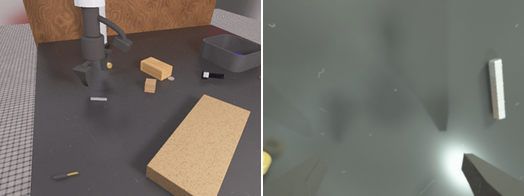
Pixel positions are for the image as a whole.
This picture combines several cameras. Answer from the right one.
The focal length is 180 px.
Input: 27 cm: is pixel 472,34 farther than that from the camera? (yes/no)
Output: no
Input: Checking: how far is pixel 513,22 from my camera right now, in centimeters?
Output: ~11.3 cm
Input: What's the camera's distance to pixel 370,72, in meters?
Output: ~0.120 m
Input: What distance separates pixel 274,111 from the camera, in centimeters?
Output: ~12.7 cm
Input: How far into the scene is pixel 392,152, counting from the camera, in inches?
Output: ~5.5 in
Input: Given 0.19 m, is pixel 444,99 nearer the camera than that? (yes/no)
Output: yes
